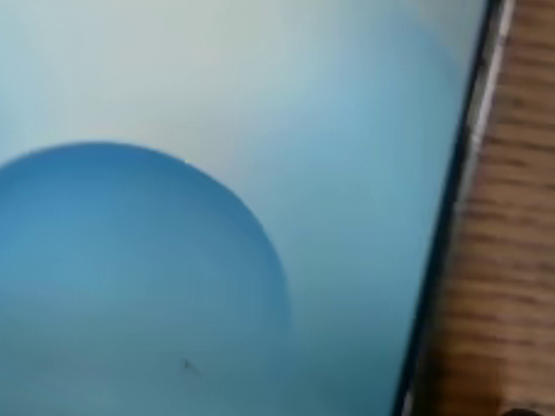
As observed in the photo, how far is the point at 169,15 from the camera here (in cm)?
7.4

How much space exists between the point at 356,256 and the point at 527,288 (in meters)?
0.025

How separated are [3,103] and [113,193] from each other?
0.014m

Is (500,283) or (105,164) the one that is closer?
(105,164)

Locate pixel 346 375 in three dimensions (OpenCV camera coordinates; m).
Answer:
(0.007, 0.019, 0.092)

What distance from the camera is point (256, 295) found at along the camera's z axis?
8.7 centimetres

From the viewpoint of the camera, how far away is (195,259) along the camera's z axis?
0.084m

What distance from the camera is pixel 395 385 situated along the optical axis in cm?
9.4

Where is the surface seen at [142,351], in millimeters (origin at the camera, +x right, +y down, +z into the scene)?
(-15, 16, 87)

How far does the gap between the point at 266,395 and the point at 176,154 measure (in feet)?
0.099

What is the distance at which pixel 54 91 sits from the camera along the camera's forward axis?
7.5cm

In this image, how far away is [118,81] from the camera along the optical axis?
0.248 ft

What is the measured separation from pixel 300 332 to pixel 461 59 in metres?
0.033

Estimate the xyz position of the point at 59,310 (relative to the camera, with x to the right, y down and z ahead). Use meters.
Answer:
(-0.024, 0.011, 0.083)

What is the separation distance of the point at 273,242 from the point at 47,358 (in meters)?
0.028

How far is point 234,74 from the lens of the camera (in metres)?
0.077

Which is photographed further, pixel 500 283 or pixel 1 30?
pixel 500 283

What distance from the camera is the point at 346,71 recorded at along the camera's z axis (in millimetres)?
79

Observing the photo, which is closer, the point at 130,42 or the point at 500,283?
the point at 130,42

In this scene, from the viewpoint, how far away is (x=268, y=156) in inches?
3.19
